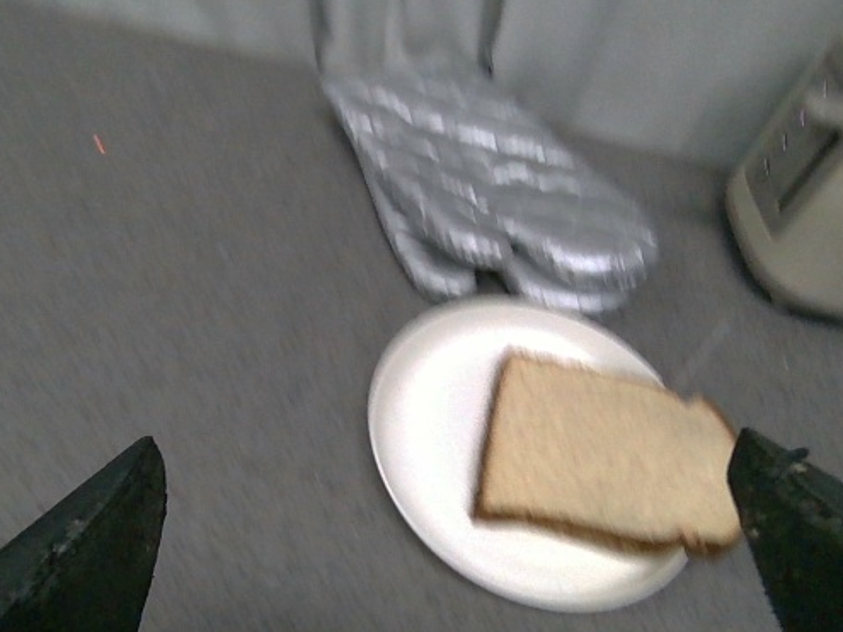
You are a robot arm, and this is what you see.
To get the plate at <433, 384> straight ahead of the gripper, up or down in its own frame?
down
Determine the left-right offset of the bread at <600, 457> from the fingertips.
right by 11.1 cm
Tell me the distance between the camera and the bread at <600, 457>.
36.9 cm
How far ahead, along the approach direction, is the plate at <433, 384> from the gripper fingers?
25.6 cm
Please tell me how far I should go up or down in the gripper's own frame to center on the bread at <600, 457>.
down by 17.7 cm
